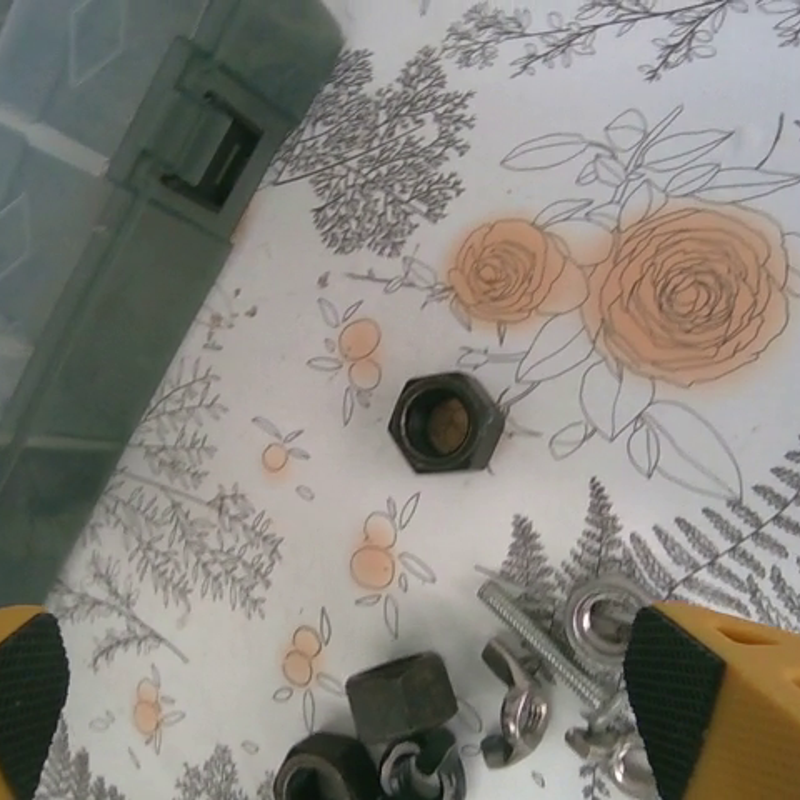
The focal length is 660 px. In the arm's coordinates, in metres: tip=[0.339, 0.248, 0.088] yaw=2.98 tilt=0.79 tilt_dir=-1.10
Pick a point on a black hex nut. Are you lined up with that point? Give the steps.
Black hex nut: at (447, 424)
Spot straight below the gripper: (499, 584)
Gap right in the image: about -0.009 m
Gap up in the image: about 0.037 m
Image right, in the arm's axes = (cos(yaw), sin(yaw)) = (cos(2.98), sin(2.98)) = (-0.987, 0.161)
Image up, in the arm's axes = (-sin(yaw), cos(yaw)) = (-0.161, -0.987)
Move = gap right * image right + gap up * image up = -0.009 * (-0.987, 0.161) + 0.037 * (-0.161, -0.987) = (0.003, -0.038) m
New position = tip + move = (0.339, 0.248) + (0.003, -0.038) = (0.342, 0.210) m
Distance to move = sqrt(0.003^2 + (-0.038)^2) = 0.038 m
Lined up (within 0.02 m)? 0.038 >= 0.02, so no
